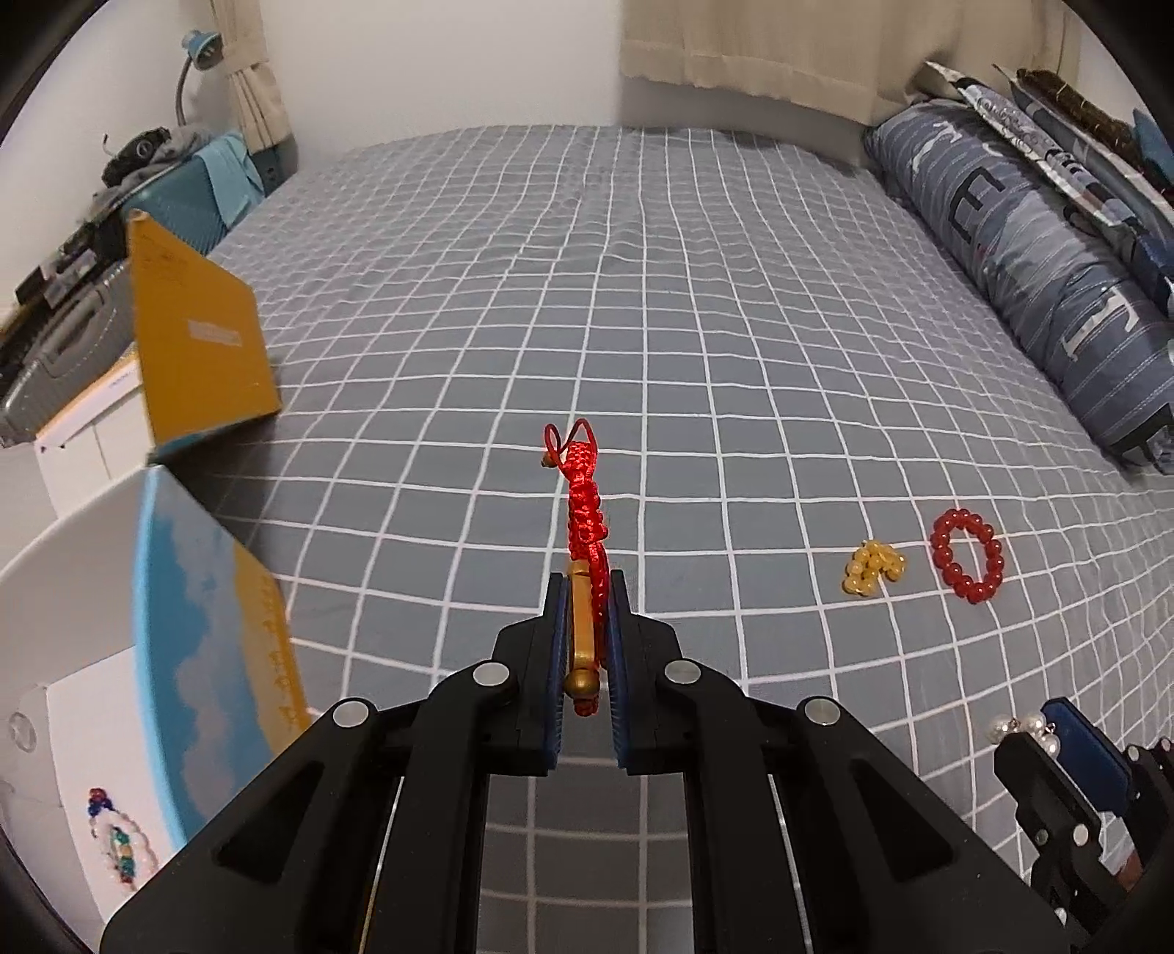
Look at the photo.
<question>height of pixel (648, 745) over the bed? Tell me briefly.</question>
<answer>Relative to the bed, the height of pixel (648, 745) is 14 cm.</answer>
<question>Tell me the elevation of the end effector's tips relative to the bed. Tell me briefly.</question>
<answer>The fingertips are 9 cm off the bed.</answer>
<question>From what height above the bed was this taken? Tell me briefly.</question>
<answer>The lens's height over the bed is 21 cm.</answer>
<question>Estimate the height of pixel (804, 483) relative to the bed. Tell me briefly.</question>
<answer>Relative to the bed, the height of pixel (804, 483) is 0 cm.</answer>
